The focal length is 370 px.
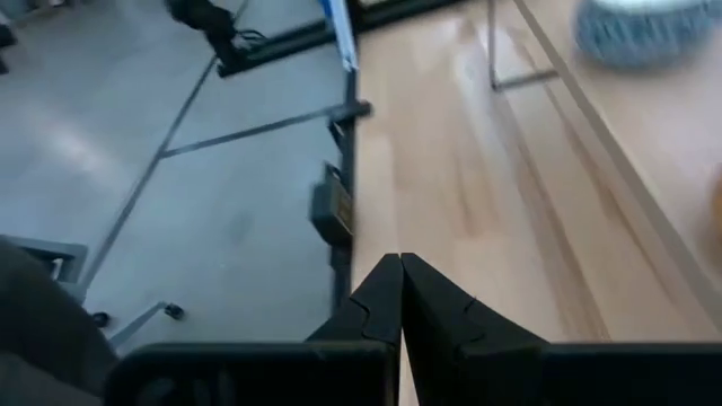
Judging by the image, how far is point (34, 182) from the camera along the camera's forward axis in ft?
8.75

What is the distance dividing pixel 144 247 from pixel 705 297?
2080 mm

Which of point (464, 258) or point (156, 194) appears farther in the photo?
point (156, 194)

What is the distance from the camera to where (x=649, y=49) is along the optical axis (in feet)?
0.59

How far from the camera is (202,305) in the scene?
1.46 meters

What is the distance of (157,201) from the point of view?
203.0 cm

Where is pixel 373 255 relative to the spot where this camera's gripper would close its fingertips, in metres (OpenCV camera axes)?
(0.001, 0.030, 0.239)

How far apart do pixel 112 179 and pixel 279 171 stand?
4.251ft

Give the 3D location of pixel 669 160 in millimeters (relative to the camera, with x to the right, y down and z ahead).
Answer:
(129, -19, 151)

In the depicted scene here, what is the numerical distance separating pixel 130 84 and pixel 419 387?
4.09 metres

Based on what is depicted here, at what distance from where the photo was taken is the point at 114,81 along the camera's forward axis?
350.6cm

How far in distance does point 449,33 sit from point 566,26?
0.37 m

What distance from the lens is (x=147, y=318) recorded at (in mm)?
1408

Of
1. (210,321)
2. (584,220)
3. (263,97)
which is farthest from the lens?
(263,97)

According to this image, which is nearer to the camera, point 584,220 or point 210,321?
point 584,220

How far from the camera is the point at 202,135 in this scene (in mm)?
2341

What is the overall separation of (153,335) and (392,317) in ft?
5.53

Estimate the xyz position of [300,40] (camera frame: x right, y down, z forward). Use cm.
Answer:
(-11.5, -30.6, 67.1)

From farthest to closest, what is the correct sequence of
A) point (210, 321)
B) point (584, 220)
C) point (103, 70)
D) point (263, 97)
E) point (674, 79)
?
point (103, 70) → point (263, 97) → point (210, 321) → point (584, 220) → point (674, 79)

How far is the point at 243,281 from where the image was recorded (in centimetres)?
147.7

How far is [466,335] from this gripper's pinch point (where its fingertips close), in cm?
5.1

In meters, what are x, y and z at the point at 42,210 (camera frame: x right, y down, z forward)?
(-2.111, 0.034, 2.367)

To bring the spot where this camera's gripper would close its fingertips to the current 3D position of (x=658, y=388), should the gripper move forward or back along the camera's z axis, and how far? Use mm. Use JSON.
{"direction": "back", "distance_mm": 75}

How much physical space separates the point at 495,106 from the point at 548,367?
0.44 m

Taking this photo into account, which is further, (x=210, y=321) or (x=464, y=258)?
(x=210, y=321)

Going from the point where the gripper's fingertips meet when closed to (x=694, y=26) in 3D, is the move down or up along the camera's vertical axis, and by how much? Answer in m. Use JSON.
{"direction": "up", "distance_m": 0.100}

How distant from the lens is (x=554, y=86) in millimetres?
416
